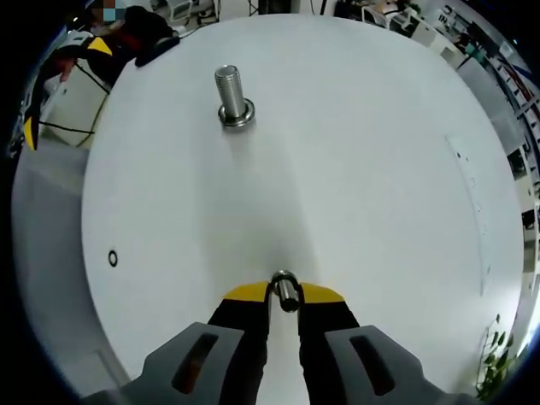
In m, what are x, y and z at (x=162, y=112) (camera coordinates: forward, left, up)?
(0.183, 0.138, 0.116)

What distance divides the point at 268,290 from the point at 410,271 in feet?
0.487

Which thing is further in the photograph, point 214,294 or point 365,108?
point 365,108

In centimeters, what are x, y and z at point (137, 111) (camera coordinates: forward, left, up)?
(18.8, 19.6, 13.4)

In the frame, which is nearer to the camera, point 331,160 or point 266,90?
point 331,160

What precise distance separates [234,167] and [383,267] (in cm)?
16.4

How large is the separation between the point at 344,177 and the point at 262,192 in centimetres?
7.6

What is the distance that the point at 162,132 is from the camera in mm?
174

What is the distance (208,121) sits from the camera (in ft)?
0.571

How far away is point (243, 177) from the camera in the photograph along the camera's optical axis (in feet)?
0.515

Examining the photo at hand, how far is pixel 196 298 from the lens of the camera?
0.132m

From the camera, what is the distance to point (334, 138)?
0.166 m

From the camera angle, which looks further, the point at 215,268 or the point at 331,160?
the point at 331,160

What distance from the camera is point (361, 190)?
152mm

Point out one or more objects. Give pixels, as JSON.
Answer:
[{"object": "small bolt", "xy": [286, 291]}]

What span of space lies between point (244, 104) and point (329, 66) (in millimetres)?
161

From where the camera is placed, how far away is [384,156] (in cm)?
16.1

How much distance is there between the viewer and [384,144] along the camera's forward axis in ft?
0.541
